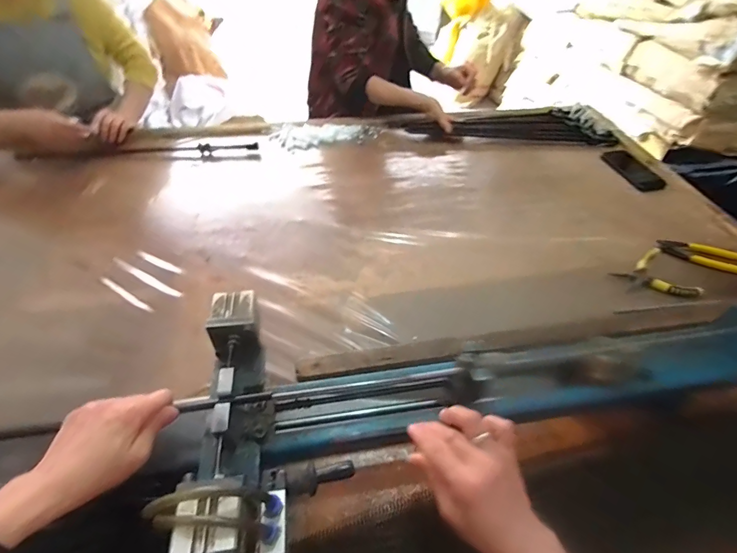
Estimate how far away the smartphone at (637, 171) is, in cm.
100.0
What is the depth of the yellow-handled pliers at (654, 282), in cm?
72.2
